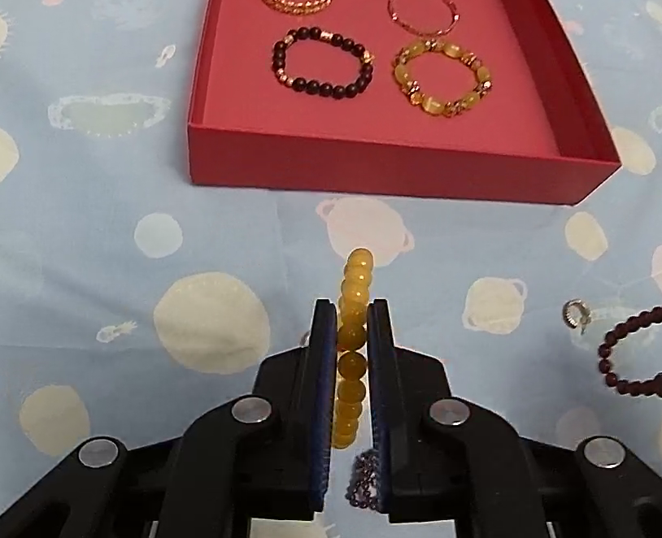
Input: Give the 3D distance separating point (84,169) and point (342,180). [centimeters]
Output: 13.9 cm
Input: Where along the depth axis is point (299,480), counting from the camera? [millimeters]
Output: 72 mm
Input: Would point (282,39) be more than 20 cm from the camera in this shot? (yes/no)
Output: yes
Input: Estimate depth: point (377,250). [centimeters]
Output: 25.9 cm
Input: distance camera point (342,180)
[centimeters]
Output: 25.3 cm
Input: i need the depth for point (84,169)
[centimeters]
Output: 24.1 cm
